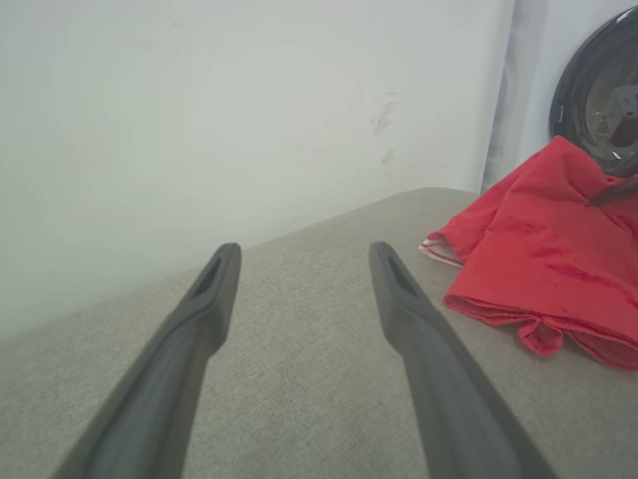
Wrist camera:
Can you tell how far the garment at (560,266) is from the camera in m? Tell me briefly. Estimated at 0.288 m.
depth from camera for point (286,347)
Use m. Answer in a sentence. The camera is 0.264 m from point (286,347).
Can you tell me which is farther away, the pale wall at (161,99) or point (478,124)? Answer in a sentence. Point (478,124) sits farther back.
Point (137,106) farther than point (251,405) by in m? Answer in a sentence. Point (137,106) is farther by 0.218 m.
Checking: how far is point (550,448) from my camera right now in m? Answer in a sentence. Point (550,448) sits about 0.190 m away.
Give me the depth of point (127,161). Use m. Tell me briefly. Around 0.450 m.
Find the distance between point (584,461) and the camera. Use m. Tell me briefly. Depth: 0.183 m.
